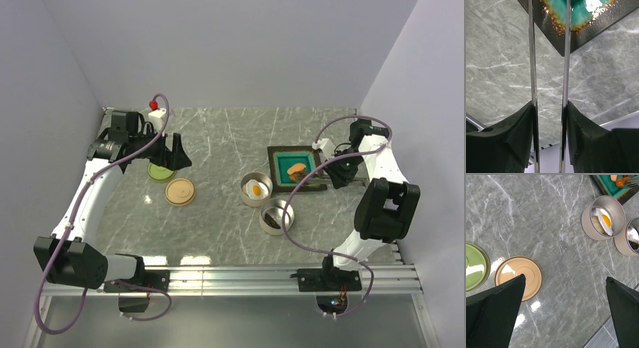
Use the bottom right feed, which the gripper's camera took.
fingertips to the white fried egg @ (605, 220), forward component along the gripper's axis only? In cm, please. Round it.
26 centimeters

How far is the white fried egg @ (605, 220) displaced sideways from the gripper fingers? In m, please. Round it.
right by 0.10 meters

